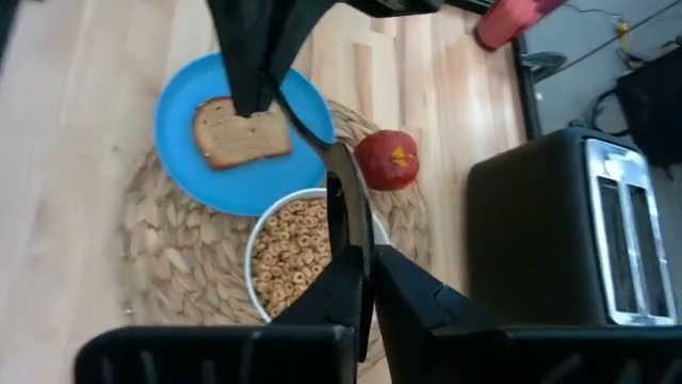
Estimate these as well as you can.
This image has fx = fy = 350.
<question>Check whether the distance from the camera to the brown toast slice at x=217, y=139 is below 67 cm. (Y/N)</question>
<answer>Y</answer>
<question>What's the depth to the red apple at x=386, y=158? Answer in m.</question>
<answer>It's 0.385 m away.</answer>
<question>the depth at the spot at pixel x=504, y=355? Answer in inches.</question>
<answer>The camera is 1.5 in from the spot at pixel x=504, y=355.</answer>
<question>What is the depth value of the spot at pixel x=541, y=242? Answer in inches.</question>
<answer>Roughly 15.1 in.</answer>
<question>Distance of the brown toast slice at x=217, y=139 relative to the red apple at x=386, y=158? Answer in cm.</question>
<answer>I'd say 18.8 cm.</answer>
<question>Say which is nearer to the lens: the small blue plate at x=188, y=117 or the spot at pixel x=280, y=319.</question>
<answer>The spot at pixel x=280, y=319 is nearer.</answer>
